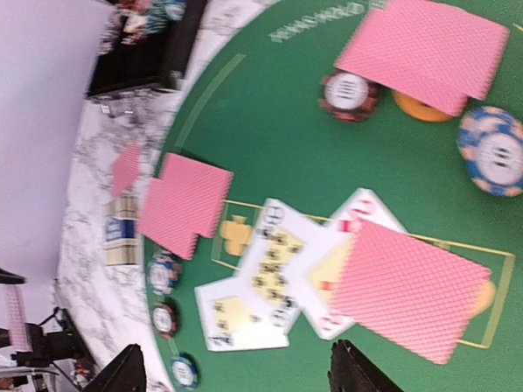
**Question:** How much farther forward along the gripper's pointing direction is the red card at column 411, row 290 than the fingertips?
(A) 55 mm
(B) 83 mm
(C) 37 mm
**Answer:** A

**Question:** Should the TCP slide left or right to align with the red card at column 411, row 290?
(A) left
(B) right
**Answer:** B

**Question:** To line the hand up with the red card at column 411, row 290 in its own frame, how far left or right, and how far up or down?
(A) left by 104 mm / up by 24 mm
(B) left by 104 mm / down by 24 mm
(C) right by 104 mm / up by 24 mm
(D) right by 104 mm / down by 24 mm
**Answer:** D

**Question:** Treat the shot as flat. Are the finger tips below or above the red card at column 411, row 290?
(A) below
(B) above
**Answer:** A

